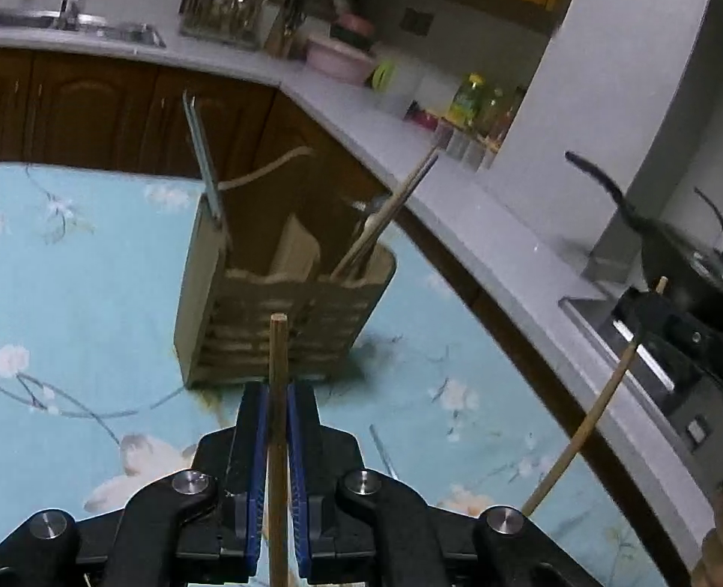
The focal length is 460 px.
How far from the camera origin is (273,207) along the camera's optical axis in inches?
13.62

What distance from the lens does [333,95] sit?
1.29 meters

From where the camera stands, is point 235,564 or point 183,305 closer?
point 235,564

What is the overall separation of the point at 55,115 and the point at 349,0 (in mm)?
1427

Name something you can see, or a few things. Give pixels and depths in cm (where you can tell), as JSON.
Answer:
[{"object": "white kitchen counter", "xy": [482, 204], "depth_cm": 96.0}, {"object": "thin brown wooden chopstick", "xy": [278, 496]}]

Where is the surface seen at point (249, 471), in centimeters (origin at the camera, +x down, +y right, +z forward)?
(3.4, -2.0, 8.2)

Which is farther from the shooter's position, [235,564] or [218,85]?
[218,85]

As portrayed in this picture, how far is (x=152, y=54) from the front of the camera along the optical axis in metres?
1.01

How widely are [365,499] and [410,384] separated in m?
0.40

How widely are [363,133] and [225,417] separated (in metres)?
0.84

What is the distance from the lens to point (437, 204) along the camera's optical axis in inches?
32.12

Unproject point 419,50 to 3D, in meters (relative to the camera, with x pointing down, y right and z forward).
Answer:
(-0.900, 0.254, 1.563)

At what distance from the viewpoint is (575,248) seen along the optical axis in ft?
2.88

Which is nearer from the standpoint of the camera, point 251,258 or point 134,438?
point 134,438

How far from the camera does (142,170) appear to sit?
48.43 inches

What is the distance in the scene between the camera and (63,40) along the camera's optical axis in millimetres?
861

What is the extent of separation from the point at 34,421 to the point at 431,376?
0.39 meters

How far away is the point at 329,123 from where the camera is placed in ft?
3.35
